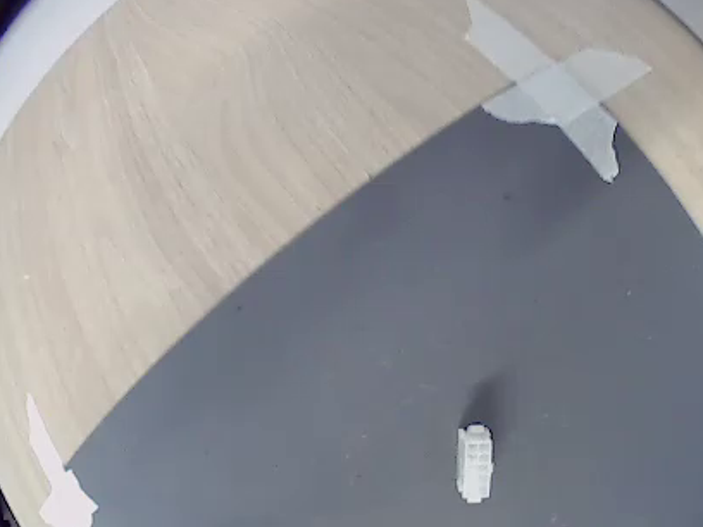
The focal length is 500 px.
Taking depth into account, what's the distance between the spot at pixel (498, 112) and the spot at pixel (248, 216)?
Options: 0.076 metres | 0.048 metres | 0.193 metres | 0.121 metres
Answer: 0.121 metres
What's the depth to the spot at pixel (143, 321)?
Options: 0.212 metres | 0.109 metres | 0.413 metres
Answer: 0.212 metres
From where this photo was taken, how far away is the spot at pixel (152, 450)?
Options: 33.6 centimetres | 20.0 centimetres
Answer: 20.0 centimetres
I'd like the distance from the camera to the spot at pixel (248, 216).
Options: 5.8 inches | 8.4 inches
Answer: 8.4 inches
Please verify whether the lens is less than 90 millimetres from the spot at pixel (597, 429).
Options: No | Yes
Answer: No
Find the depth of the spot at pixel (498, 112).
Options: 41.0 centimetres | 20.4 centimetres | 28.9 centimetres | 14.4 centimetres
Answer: 20.4 centimetres
